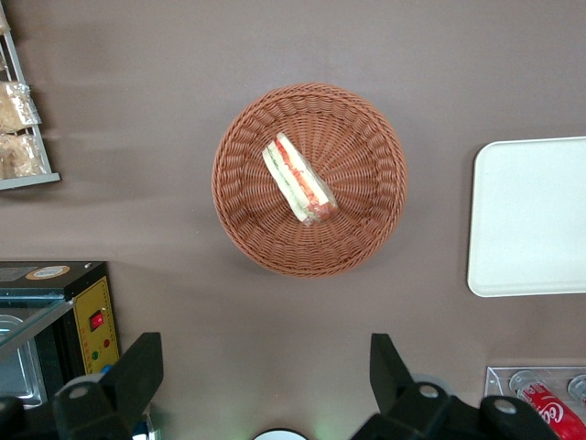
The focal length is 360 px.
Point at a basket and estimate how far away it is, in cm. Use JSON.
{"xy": [366, 156], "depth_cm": 56.0}
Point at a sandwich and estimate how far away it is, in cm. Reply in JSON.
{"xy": [300, 181], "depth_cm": 48.8}
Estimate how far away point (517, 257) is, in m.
0.607
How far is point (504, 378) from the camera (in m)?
0.662
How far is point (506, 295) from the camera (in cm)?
62.6
